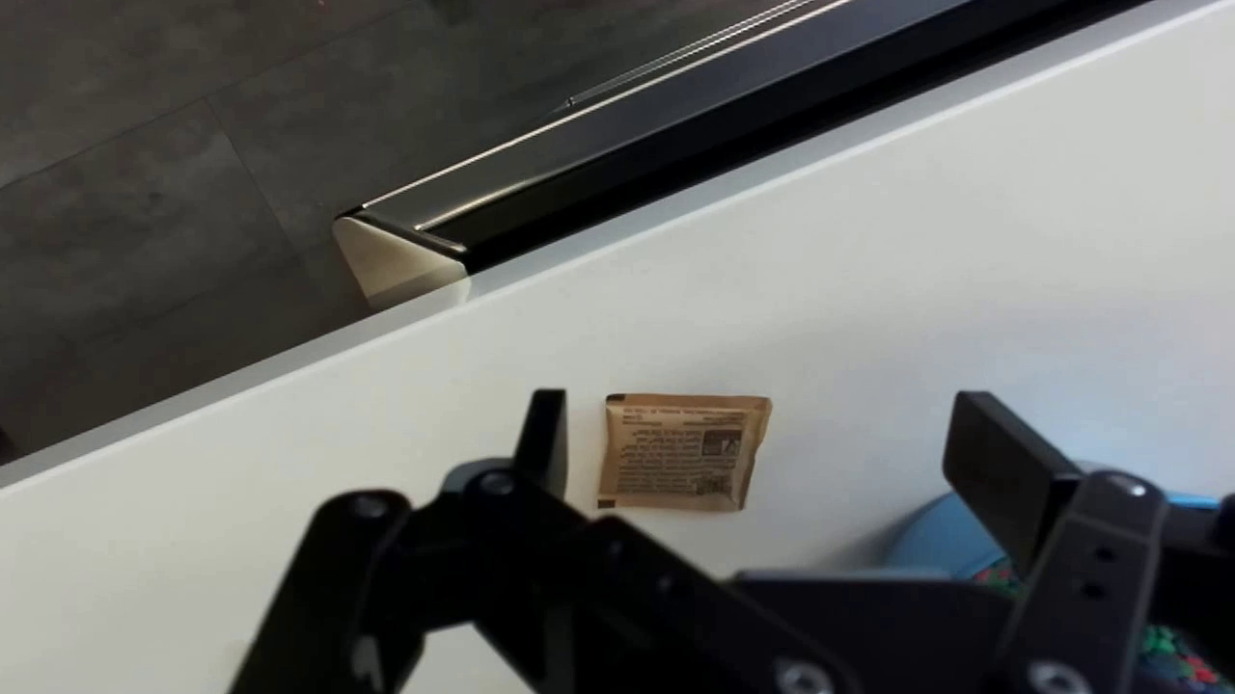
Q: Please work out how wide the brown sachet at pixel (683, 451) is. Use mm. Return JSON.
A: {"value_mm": 56}
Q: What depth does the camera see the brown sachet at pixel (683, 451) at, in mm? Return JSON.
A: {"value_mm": 257}
